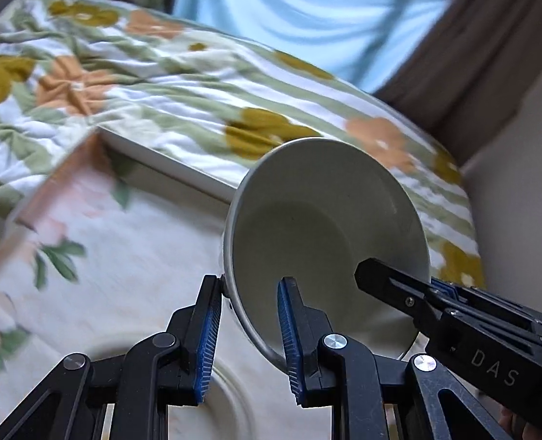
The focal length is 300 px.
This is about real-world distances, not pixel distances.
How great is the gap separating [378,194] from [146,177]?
30.0 cm

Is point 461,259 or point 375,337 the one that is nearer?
point 375,337

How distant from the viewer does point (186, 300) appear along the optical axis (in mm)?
298

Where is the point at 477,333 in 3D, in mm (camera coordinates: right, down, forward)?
(66, 36, 73)

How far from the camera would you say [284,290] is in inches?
4.24

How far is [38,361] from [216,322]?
24.8 centimetres

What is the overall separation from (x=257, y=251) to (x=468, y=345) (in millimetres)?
107

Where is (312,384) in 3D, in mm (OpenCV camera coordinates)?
(11, 41, 67)

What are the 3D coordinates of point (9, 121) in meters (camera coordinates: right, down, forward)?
(-0.615, -0.231, 0.476)

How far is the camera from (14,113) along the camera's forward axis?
488 mm

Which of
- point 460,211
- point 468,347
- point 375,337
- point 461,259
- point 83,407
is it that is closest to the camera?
point 83,407

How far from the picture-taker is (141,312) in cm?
27.3

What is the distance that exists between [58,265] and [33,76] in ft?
2.089

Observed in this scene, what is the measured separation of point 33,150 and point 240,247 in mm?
641

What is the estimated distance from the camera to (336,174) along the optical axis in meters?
0.152

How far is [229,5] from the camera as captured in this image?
3.734ft

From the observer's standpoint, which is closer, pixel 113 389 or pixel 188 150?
pixel 113 389

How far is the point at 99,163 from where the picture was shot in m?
0.339

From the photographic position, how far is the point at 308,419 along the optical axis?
270 mm

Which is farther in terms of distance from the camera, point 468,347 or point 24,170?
point 24,170

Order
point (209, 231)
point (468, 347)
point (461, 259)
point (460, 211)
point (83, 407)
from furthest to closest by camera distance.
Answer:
point (460, 211)
point (461, 259)
point (209, 231)
point (468, 347)
point (83, 407)

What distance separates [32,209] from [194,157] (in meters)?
0.420

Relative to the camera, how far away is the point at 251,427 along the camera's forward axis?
8.68 inches
